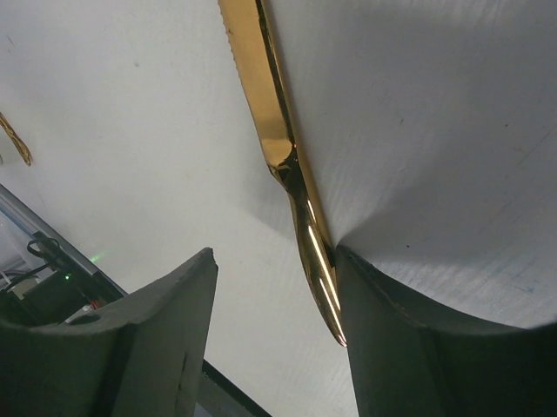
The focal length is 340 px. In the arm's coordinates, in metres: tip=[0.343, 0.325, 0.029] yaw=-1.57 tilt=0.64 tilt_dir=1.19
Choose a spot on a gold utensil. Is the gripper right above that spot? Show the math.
Gold utensil: pixel (244, 16)
Spot straight below the gripper: (292, 236)
Gap right in the picture ≈ -0.019 m
Gap up in the picture ≈ 0.089 m
Picture right, in the arm's axes = (cos(yaw), sin(yaw)) = (cos(-1.57), sin(-1.57)) = (0.001, -1.000)
Picture up, in the arm's axes = (-sin(yaw), cos(yaw)) = (1.000, 0.001)
Move = gap right × picture right + gap up × picture up = -0.019 × (0.001, -1.000) + 0.089 × (1.000, 0.001) = (0.089, 0.019) m
Goal = tip + move = (0.343, 0.325) + (0.089, 0.019) = (0.432, 0.344) m
Length of the move = √(0.089² + 0.019²) = 0.091 m
Lined up (within 0.02 m)? 0.091 ≥ 0.02, so no
